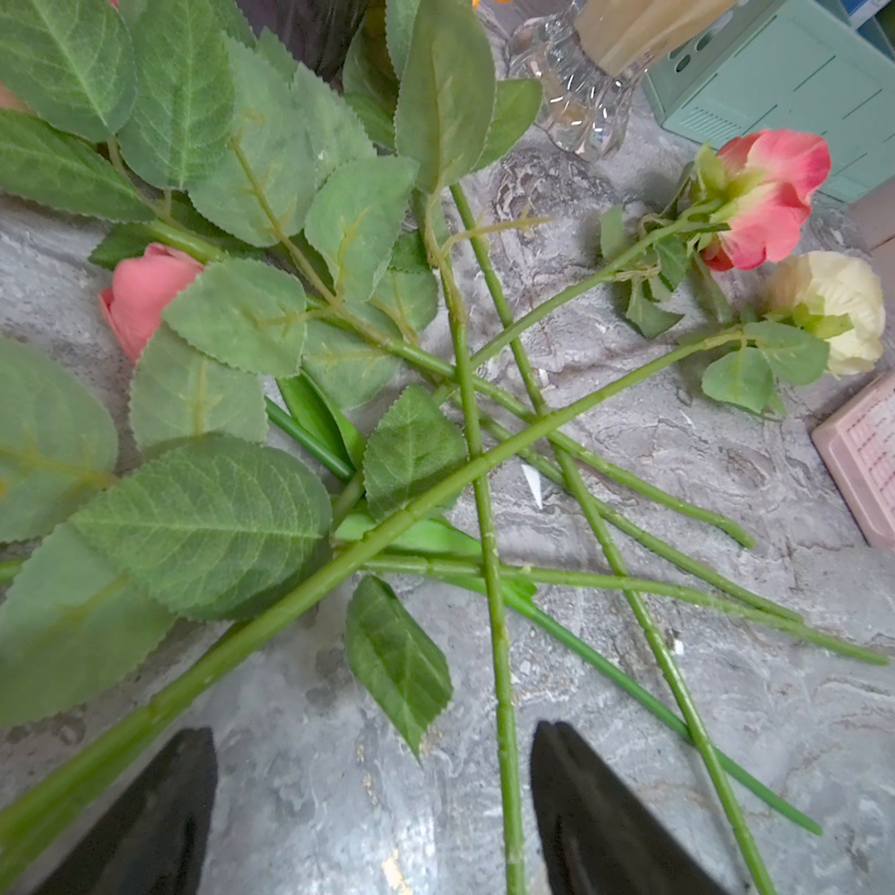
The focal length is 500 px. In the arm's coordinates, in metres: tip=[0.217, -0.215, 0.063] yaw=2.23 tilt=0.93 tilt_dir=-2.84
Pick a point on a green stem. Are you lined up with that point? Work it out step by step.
Green stem: at (507, 735)
Going straight down, the gripper lands at: (293, 720)
Gap right in the picture ≈ 0.055 m
Gap up in the picture ≈ -0.004 m
Picture right, in the arm's axes = (cos(yaw), sin(yaw)) = (cos(2.23), sin(2.23)) = (-0.612, 0.790)
Picture up, in the arm's axes = (-sin(yaw), cos(yaw)) = (-0.790, -0.612)
Move = gap right × picture right + gap up × picture up = 0.055 × (-0.612, 0.790) + (-0.004) × (-0.790, -0.612) = (-0.031, 0.046) m
Goal = tip + move = (0.217, -0.215) + (-0.031, 0.046) = (0.186, -0.169) m
Distance to move = √((-0.031)² + 0.046²) = 0.055 m
Lined up (within 0.02 m)? 0.055 ≥ 0.02, so no
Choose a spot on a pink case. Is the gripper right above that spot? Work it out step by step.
Pink case: at (880, 445)
Going straight down, the gripper lands at: (293, 720)
Gap right in the picture ≈ 0.385 m
Gap up in the picture ≈ 0.141 m
Picture right, in the arm's axes = (cos(yaw), sin(yaw)) = (cos(2.23), sin(2.23)) = (-0.612, 0.790)
Picture up, in the arm's axes = (-sin(yaw), cos(yaw)) = (-0.790, -0.612)
Move = gap right × picture right + gap up × picture up = 0.385 × (-0.612, 0.790) + 0.141 × (-0.790, -0.612) = (-0.347, 0.218) m
Goal = tip + move = (0.217, -0.215) + (-0.347, 0.218) = (-0.130, 0.003) m
Distance to move = √((-0.347)² + 0.218²) = 0.410 m
Lined up (within 0.02 m)? 0.410 ≥ 0.02, so no
